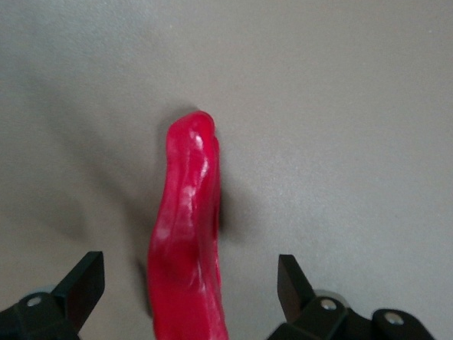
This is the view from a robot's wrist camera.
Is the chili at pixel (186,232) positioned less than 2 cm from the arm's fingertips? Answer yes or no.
No
